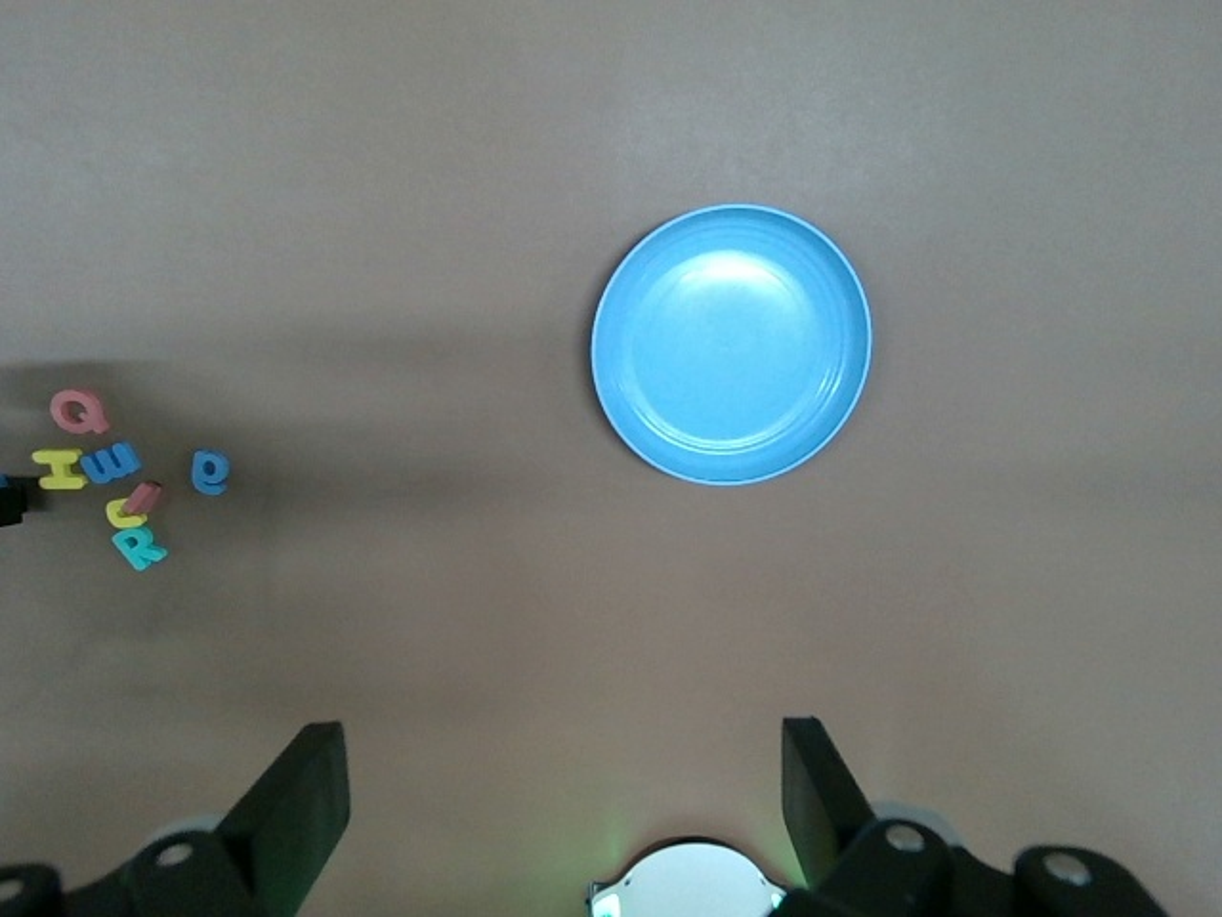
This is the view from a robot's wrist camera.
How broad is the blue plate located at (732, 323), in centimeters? about 19.6 centimeters
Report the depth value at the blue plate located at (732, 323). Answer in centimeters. about 53.3 centimeters
